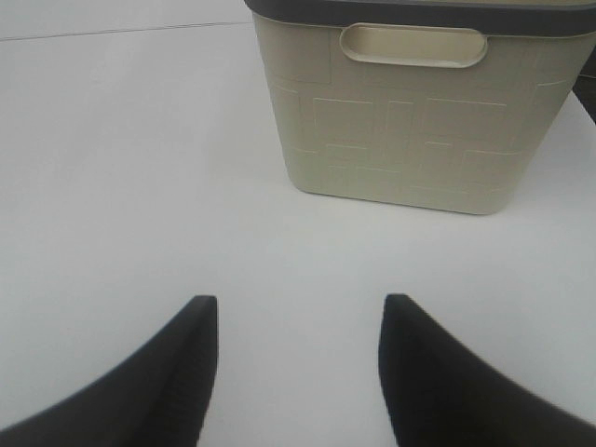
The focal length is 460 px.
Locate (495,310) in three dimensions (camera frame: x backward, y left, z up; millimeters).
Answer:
(-380, -160, -83)

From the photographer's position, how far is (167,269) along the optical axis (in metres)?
0.428

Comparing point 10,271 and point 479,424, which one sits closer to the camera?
point 479,424

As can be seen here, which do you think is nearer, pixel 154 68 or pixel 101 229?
pixel 101 229

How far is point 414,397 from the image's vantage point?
0.094 m

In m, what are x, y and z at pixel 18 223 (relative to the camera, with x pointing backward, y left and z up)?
(-0.479, 0.285, -0.016)

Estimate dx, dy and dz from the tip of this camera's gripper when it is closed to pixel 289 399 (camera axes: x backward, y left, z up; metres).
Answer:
(-0.223, 0.007, -0.110)

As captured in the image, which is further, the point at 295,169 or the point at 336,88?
the point at 295,169

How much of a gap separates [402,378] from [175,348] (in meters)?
0.049

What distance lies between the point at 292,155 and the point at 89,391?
1.198 feet

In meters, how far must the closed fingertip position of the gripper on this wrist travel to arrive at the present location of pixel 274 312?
0.280

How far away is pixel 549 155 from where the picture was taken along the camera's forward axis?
493mm

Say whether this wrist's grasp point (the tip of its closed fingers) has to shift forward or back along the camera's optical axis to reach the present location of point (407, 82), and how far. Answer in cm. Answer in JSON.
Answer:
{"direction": "forward", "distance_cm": 21.0}

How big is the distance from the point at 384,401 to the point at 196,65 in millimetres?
509

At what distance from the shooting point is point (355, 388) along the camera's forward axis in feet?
1.134

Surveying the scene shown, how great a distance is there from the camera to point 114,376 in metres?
0.080

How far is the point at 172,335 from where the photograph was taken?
0.093 m

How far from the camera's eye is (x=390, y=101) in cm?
34.9

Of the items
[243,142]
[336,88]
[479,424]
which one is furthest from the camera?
[243,142]

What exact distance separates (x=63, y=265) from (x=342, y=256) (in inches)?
10.24

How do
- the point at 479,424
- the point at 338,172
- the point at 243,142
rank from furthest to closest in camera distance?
the point at 243,142 > the point at 338,172 > the point at 479,424

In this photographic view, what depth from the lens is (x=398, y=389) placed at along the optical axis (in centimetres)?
10.5

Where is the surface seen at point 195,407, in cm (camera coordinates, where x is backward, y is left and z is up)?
(-9.8, 2.2, -4.2)

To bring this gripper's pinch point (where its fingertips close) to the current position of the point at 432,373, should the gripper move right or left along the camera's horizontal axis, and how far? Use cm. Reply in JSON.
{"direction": "right", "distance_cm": 2.4}

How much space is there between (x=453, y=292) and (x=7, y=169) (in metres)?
0.496

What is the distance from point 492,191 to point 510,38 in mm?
158

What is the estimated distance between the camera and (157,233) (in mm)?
458
